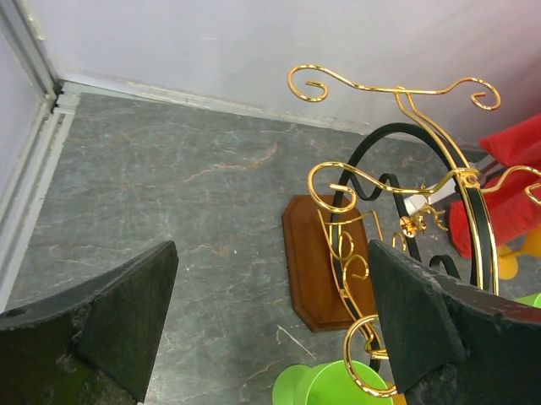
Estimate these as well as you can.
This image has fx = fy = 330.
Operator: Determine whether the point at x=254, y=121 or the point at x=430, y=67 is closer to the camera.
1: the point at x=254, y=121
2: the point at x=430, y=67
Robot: 2
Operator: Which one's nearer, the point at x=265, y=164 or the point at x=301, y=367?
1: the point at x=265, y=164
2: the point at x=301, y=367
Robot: 2
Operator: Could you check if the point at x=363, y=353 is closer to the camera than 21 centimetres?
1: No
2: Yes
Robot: 1
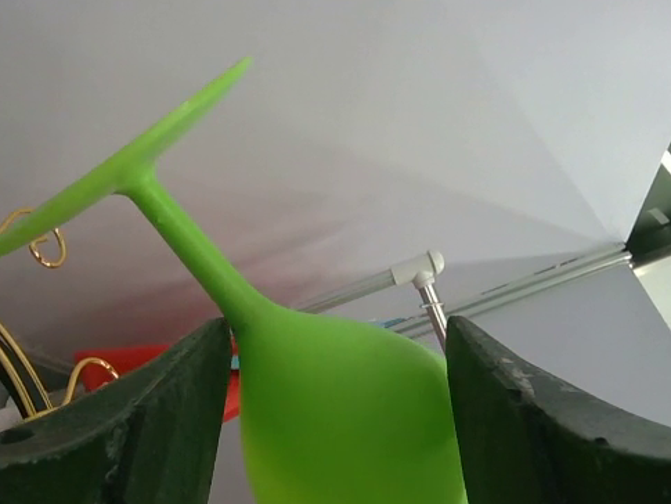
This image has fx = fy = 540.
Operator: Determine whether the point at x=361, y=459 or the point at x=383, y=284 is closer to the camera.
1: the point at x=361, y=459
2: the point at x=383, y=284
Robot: 1
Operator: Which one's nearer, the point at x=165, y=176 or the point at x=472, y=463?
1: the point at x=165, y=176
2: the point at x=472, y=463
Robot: 2
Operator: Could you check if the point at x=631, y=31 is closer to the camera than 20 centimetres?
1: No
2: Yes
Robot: 1
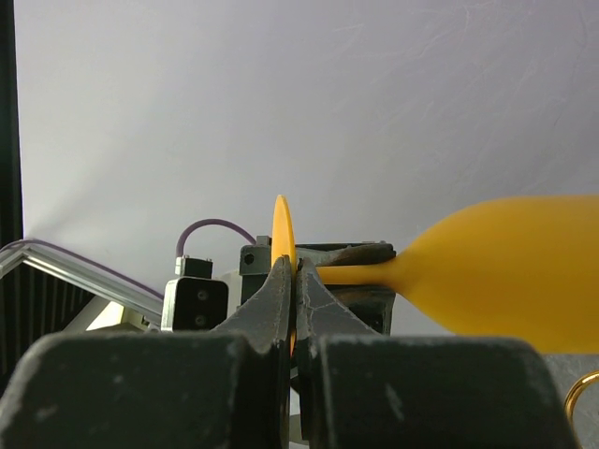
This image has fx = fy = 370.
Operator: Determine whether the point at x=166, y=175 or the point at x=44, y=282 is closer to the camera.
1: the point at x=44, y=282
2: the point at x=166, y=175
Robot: 2
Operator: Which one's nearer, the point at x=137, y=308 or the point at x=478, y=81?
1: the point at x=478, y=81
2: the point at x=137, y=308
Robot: 1
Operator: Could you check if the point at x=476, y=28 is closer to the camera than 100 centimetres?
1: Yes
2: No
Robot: 1
